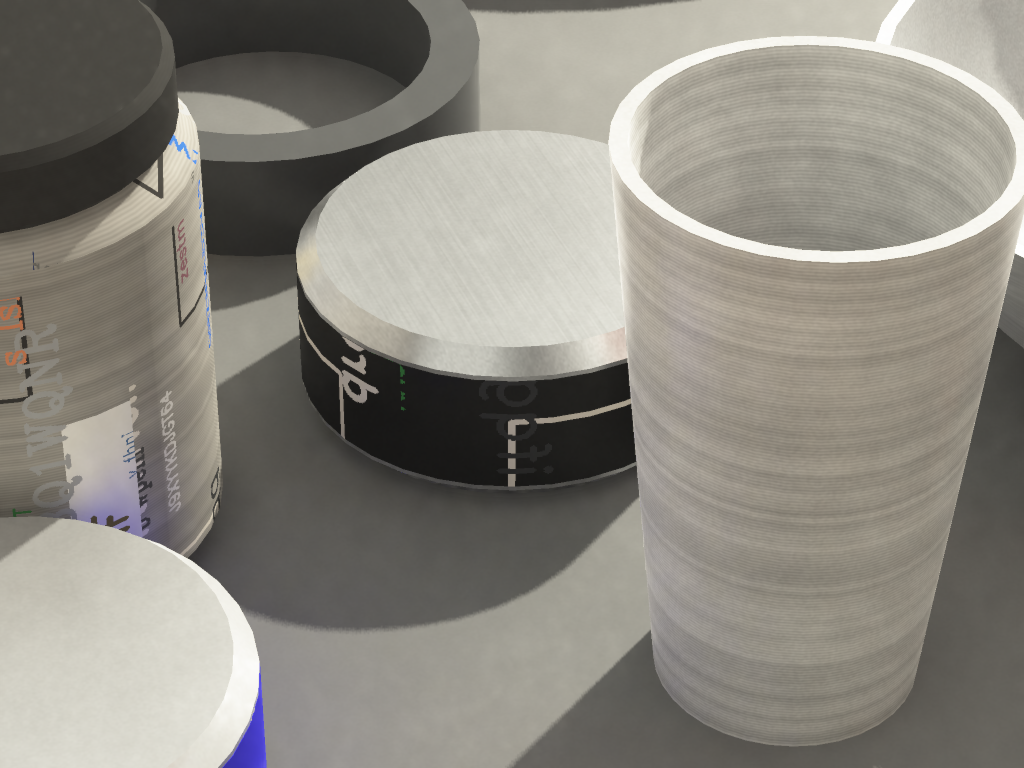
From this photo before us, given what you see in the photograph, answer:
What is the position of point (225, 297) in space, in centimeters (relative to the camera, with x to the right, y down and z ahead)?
(-6.1, -1.8, 64.9)

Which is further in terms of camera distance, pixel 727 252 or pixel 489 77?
pixel 489 77

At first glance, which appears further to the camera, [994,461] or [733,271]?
[994,461]

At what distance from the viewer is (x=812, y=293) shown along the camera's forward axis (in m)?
0.469

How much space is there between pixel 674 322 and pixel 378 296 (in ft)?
0.372

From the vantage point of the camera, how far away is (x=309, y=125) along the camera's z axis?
0.704 meters

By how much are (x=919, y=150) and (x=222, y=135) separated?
189 millimetres

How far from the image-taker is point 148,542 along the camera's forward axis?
0.528 metres

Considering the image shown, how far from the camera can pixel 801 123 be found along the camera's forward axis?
1.721 ft

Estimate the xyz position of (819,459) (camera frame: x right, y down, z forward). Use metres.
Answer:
(0.049, 0.012, 0.492)

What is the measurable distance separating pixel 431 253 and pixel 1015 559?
0.416ft

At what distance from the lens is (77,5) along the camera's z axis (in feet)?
1.778

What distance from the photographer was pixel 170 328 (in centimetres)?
53.9

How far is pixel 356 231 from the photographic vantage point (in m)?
0.606

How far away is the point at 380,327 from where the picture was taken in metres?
0.581

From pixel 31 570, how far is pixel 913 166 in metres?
0.165

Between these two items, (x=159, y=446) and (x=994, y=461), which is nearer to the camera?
(x=159, y=446)
